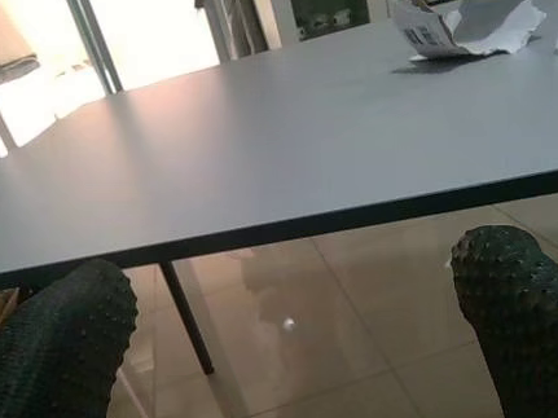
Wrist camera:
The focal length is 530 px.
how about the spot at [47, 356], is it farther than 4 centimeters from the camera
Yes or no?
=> Yes.
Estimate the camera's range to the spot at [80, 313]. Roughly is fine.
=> In this image, the depth of the spot at [80, 313] is roughly 8 centimeters.
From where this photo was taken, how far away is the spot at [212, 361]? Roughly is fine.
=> The camera sees the spot at [212, 361] at a depth of 146 centimeters.
